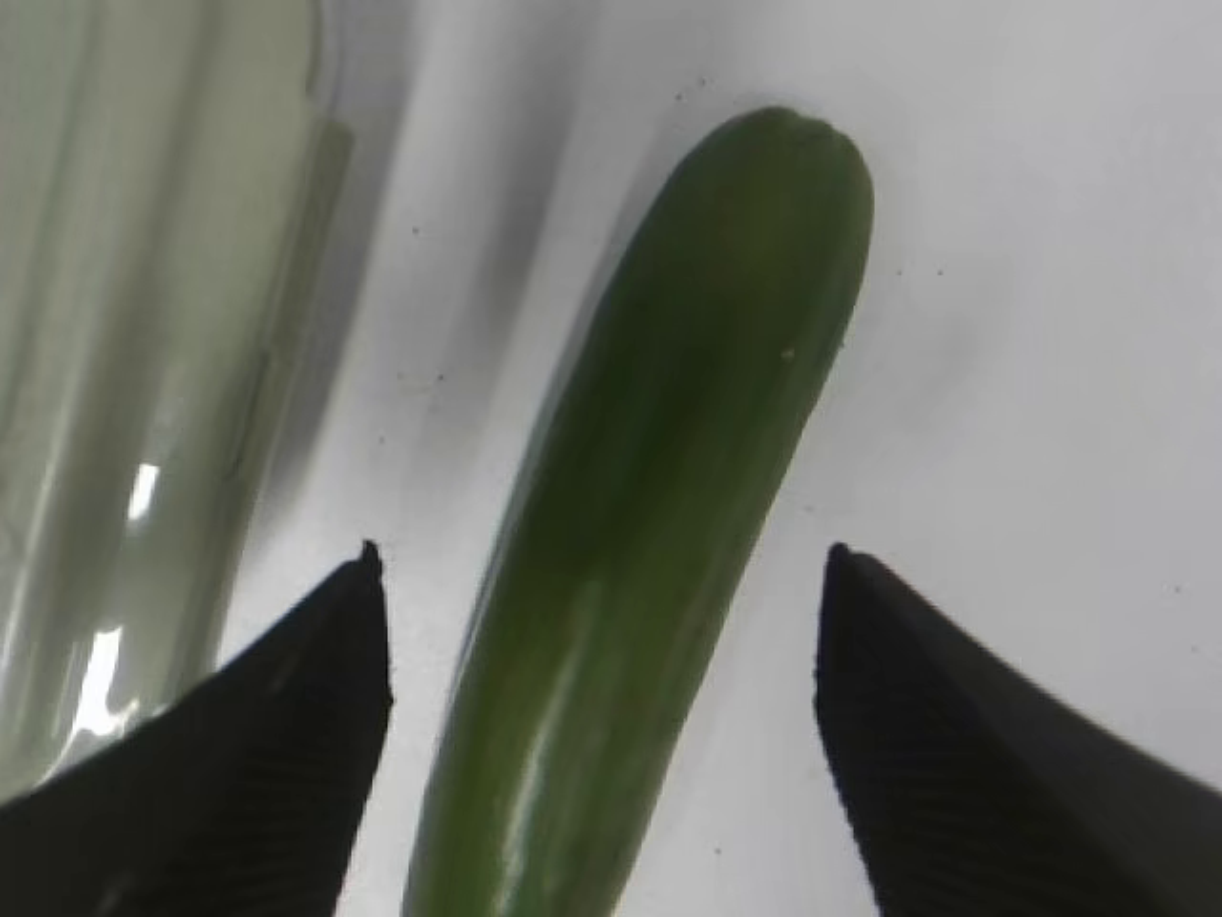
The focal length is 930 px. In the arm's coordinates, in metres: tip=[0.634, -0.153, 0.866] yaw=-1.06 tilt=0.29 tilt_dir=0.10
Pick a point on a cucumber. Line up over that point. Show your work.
Cucumber: at (669, 497)
Where the gripper would land: (584, 561)
Gap right in the image ~ 0.013 m
Gap up in the image ~ 0.009 m
Image right, in the arm's axes = (cos(yaw), sin(yaw)) = (cos(-1.06), sin(-1.06)) = (0.489, -0.872)
Image up, in the arm's axes = (-sin(yaw), cos(yaw)) = (0.872, 0.489)
Move = gap right * image right + gap up * image up = 0.013 * (0.489, -0.872) + 0.009 * (0.872, 0.489) = (0.014, -0.007) m
New position = tip + move = (0.634, -0.153) + (0.014, -0.007) = (0.648, -0.160) m
Distance to move = sqrt(0.014**2 + (-0.007)**2) = 0.016 m
Already lined up (within 0.02 m)? 0.016 < 0.02, so yes
